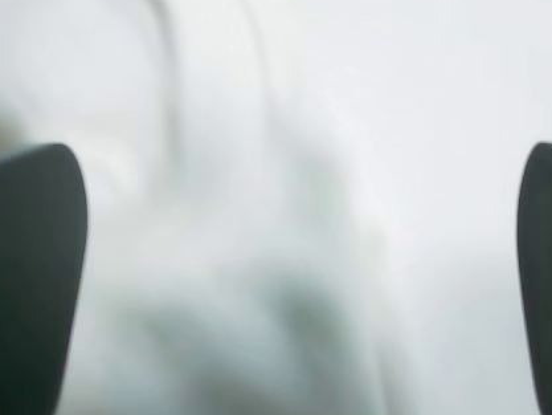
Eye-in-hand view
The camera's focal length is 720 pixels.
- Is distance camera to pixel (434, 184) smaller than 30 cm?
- yes
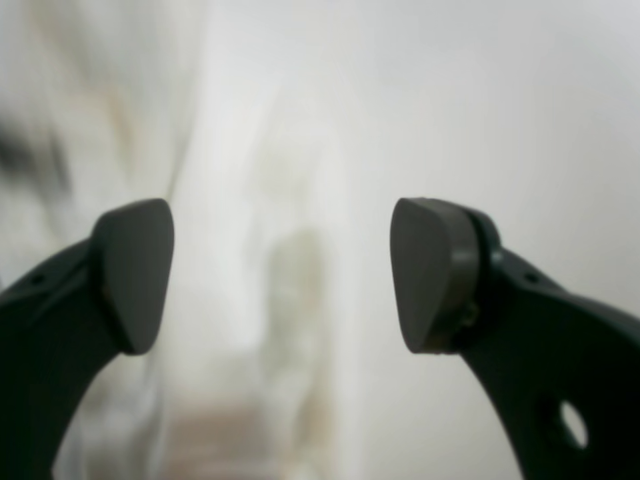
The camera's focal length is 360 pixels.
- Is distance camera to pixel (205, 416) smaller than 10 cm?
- no
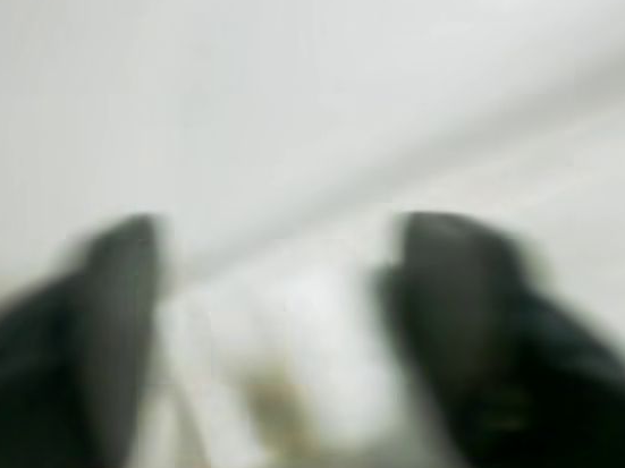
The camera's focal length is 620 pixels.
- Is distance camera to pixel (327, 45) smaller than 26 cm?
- yes
